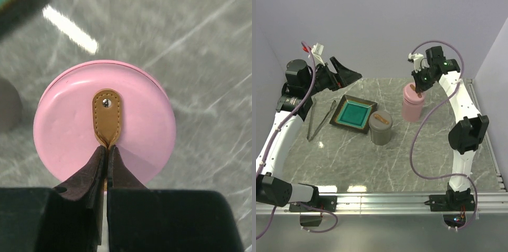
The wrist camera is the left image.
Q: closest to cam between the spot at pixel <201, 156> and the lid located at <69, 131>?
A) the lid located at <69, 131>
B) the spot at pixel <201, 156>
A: A
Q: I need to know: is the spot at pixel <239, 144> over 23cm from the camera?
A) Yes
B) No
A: A
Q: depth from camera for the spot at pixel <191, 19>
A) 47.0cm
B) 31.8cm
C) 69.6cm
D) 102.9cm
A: B
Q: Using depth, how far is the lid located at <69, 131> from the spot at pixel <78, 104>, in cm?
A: 2.1cm
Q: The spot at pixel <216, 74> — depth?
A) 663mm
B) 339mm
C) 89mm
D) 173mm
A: B
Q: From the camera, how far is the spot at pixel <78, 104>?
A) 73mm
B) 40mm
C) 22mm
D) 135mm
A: D
